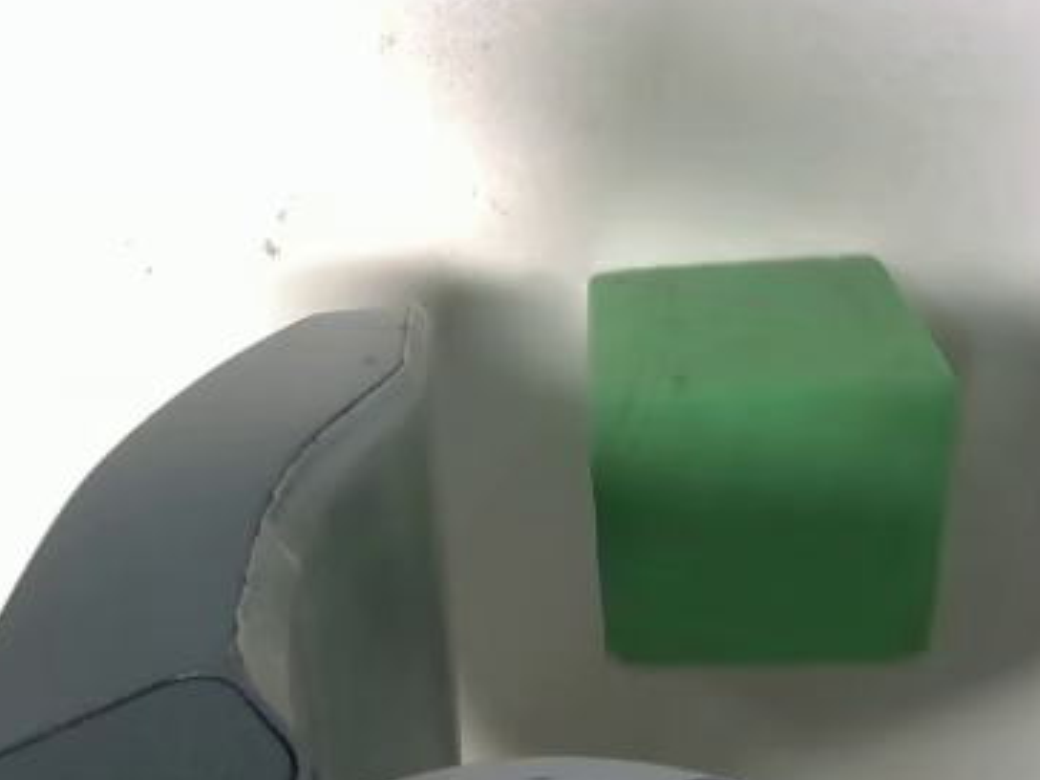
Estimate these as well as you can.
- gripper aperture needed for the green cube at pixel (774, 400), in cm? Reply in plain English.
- I'd estimate 4.0 centimetres.
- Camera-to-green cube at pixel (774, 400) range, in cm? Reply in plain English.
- I'd estimate 12.3 centimetres.
